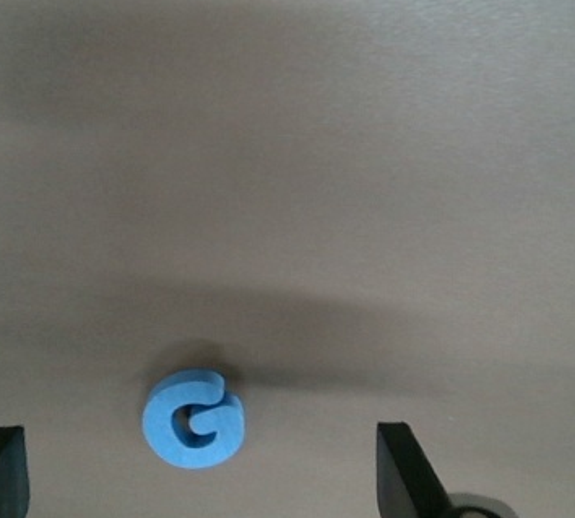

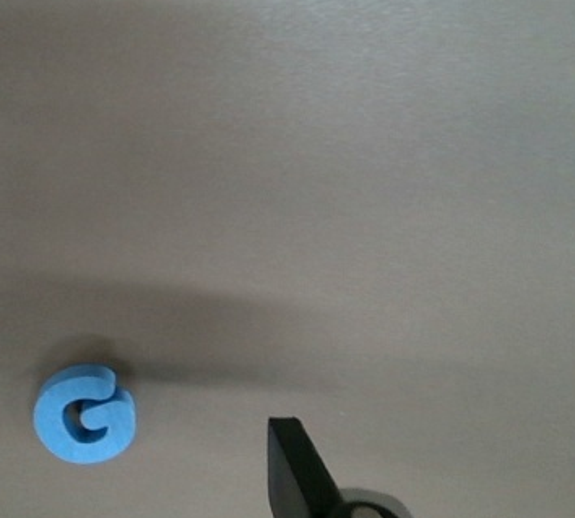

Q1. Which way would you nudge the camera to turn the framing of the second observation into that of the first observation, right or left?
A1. left

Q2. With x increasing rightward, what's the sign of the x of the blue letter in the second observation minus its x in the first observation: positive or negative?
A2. negative

